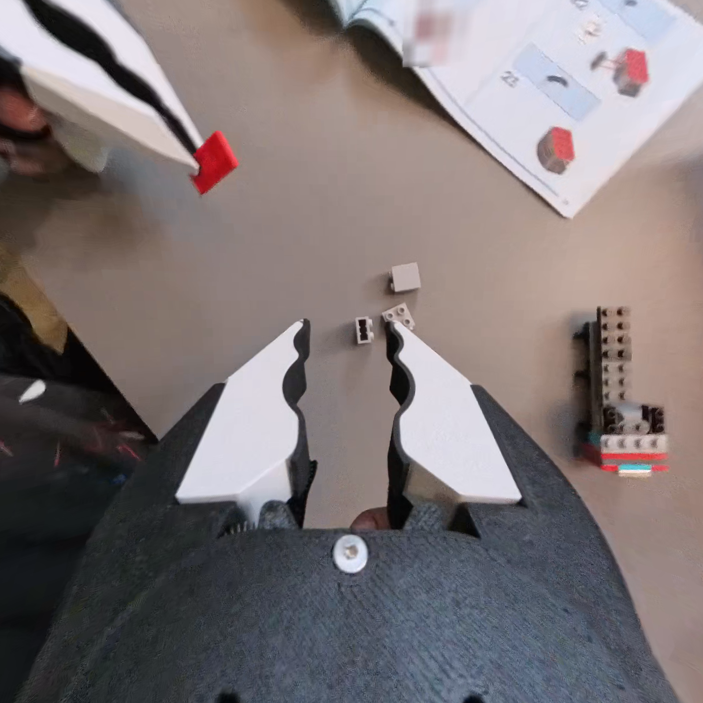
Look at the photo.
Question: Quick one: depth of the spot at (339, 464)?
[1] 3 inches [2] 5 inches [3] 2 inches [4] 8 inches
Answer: 4

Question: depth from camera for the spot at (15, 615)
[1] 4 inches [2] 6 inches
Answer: 2

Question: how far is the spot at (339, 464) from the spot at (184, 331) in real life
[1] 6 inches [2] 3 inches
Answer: 1

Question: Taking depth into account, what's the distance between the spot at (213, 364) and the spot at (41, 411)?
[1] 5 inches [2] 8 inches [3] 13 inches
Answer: 1

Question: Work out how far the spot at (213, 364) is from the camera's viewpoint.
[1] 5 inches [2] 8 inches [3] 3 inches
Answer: 2

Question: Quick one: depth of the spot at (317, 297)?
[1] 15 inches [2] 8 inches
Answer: 2

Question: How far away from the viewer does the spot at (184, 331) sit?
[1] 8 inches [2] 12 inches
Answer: 1

